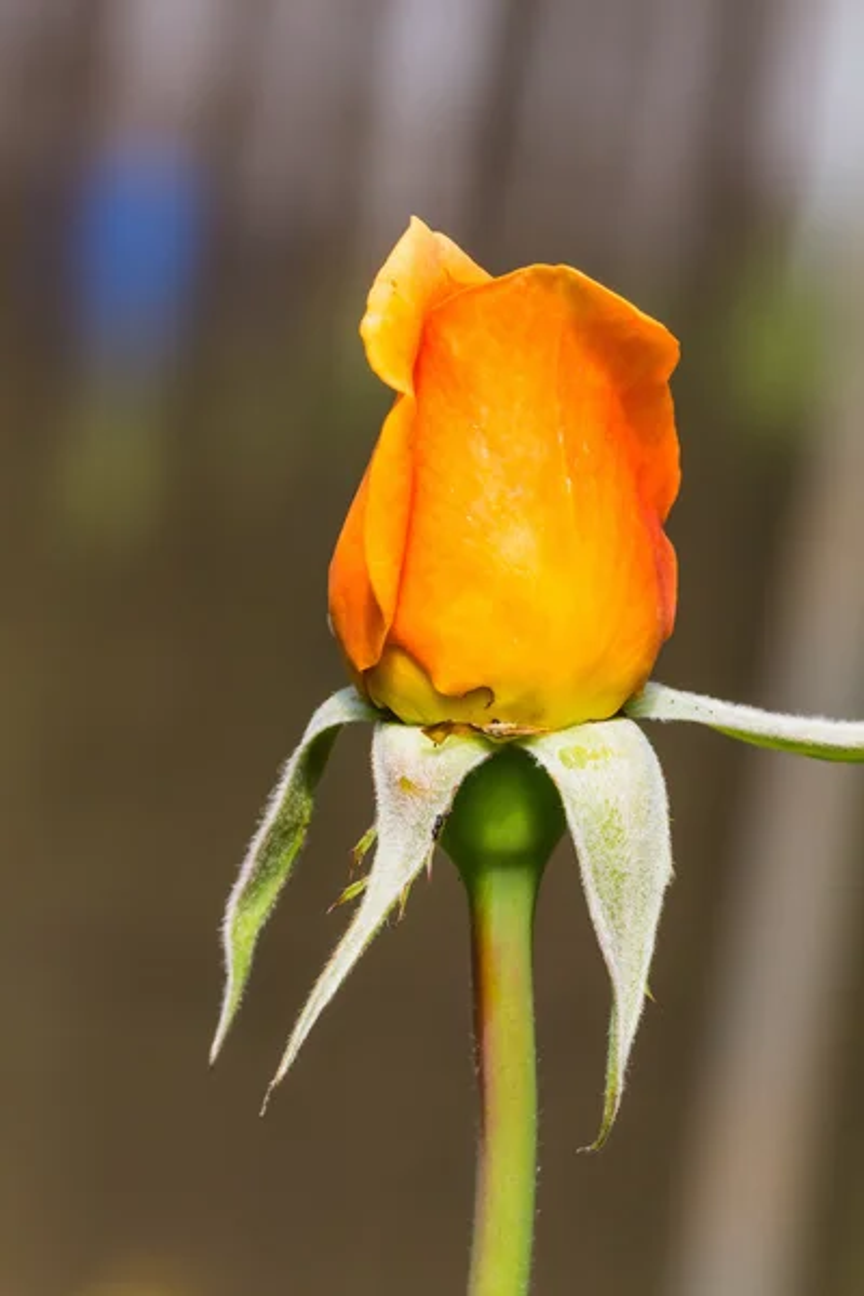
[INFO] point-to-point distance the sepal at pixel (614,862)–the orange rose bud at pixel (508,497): 32 millimetres
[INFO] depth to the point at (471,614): 230 millimetres
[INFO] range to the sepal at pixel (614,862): 229 millimetres
